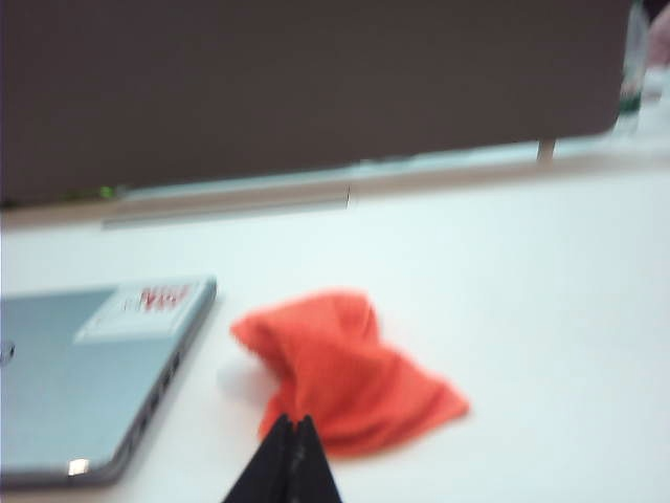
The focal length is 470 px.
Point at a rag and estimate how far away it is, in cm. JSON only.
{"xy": [345, 378], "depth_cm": 29.1}
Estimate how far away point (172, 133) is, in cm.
78.0
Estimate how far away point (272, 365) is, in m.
0.34
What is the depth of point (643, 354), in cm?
33.0
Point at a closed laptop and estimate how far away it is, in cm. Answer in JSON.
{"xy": [95, 378], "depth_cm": 35.0}
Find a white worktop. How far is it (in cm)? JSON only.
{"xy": [544, 304], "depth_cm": 39.9}
